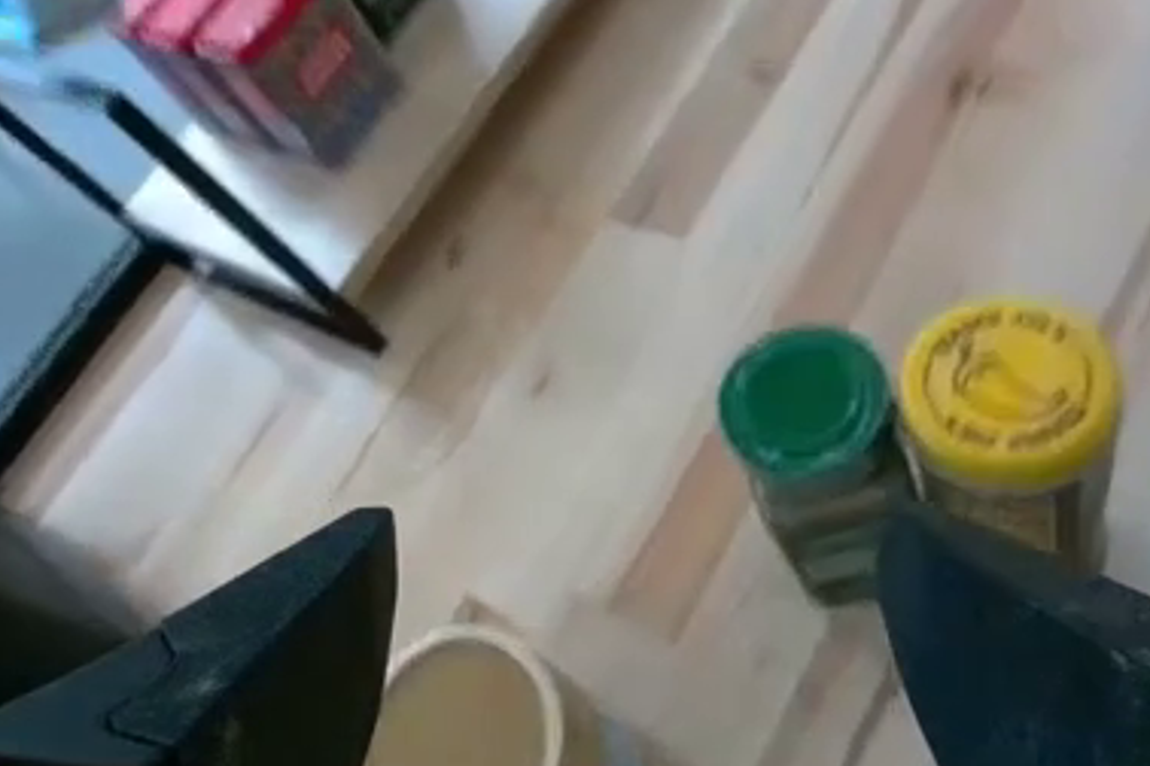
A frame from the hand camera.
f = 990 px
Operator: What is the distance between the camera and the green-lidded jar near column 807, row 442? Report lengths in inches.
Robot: 9.8 in, roughly.
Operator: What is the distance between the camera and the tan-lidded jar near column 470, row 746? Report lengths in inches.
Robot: 9.8 in, roughly.
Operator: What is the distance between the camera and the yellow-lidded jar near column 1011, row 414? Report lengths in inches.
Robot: 9.0 in, roughly.
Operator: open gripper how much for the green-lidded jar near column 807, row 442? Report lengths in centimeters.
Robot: 3.9 cm
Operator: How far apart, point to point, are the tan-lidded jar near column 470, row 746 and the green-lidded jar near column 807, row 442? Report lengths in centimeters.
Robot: Straight line: 11.5 cm.
